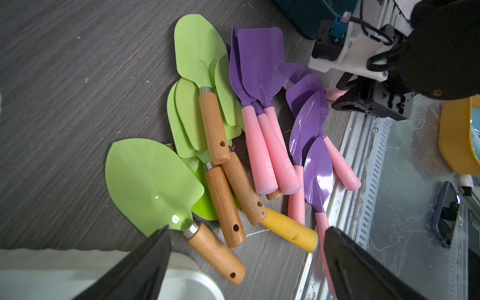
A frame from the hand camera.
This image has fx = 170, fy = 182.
To get the pink handle at <352, 183> sharp after focusing on the brown handle at <217, 143>, would the focus have to move closer in?

No

Viewing the camera frame correctly, on which side of the gripper is the pink handle at <352, 183>, right or left?

Right

To bring the pink handle at <352, 183> toward the brown handle at <217, 143>, should the gripper drag it rightward in the image?

No

When painting this scene from back to front, would the brown handle at <217, 143> be painted after the pink handle at <352, 183>?

Yes

